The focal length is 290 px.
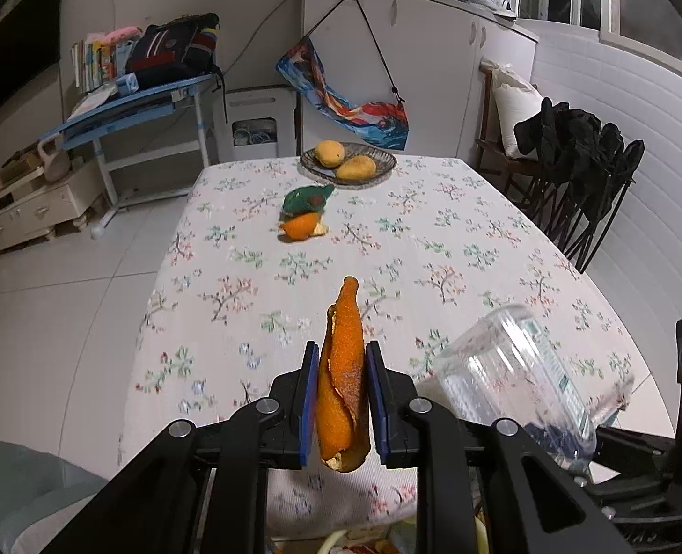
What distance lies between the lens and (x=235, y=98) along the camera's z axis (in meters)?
0.968

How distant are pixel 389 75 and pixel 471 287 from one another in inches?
45.48

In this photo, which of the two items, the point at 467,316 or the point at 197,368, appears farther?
the point at 467,316

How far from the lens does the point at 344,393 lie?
9.6 cm

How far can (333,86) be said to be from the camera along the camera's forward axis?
1.015 m

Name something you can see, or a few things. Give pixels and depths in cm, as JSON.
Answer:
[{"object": "woven dish", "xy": [385, 162], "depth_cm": 43.3}, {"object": "table", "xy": [434, 235], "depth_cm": 32.6}, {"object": "green crumpled wrapper", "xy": [307, 198], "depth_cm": 30.6}]

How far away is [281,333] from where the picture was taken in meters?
0.216

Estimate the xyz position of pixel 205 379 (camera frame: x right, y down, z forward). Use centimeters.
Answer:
(-9.6, 7.3, 17.9)

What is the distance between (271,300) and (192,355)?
8.2 cm

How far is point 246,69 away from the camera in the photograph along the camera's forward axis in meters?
1.051

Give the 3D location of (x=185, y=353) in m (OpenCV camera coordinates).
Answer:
(-0.119, 0.059, 0.192)

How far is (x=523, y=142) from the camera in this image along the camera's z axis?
2.992ft

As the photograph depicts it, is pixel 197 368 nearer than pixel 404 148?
Yes

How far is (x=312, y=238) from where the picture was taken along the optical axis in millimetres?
306

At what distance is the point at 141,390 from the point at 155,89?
0.965 m

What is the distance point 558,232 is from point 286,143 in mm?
1231

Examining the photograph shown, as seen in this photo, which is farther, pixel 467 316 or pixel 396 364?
pixel 467 316

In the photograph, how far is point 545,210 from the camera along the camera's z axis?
1.089 meters
